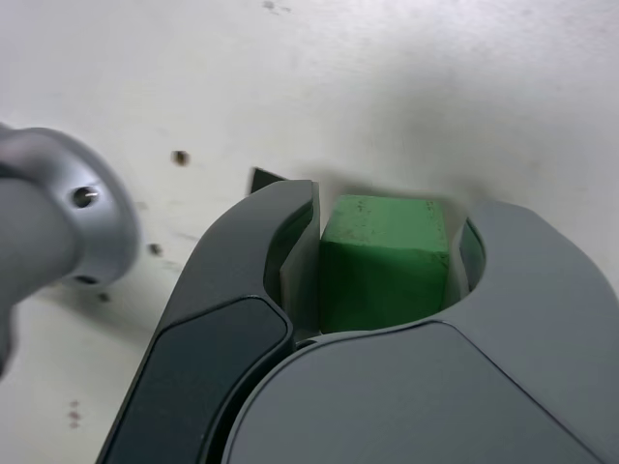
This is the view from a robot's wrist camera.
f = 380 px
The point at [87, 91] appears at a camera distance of 19.2 centimetres.
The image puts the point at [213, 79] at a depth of 17.1 centimetres.
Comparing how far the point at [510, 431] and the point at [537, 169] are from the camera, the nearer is the point at [510, 431].
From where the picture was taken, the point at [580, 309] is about 6.5 centimetres away.
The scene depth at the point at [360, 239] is 11.2 centimetres.
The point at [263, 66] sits 16.2 centimetres from the camera.
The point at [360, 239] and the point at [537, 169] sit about 8.9 centimetres from each other.
